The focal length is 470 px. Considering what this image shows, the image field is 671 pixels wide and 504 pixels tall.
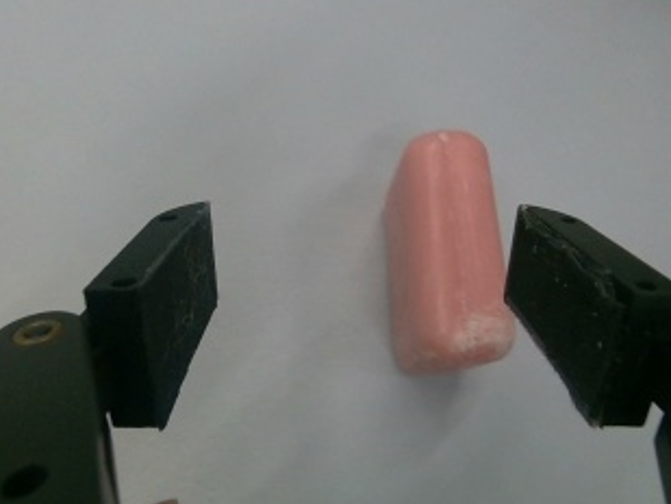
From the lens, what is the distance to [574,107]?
228 mm

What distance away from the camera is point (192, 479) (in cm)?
16.7

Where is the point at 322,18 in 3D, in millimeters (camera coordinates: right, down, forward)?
(-7, -119, 238)

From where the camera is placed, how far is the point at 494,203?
0.154 m

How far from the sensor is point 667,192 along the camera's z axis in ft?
0.707

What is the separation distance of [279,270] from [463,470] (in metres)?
0.103

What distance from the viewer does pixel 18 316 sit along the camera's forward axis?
0.183 metres

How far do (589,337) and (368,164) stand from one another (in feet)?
0.476

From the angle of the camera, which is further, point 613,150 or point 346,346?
point 613,150

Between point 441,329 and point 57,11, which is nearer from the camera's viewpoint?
point 441,329

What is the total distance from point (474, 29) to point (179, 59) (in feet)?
0.489

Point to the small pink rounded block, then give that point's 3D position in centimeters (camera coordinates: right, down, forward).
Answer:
[446, 266], at (3.3, 0.4, 14.3)

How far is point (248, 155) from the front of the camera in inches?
8.31

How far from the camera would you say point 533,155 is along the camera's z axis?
0.716 feet

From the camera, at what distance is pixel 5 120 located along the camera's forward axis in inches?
8.32

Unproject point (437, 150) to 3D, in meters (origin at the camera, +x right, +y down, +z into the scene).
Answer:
(0.034, -0.033, 0.155)

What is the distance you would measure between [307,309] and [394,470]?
6.7cm

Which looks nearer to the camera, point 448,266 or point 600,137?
point 448,266
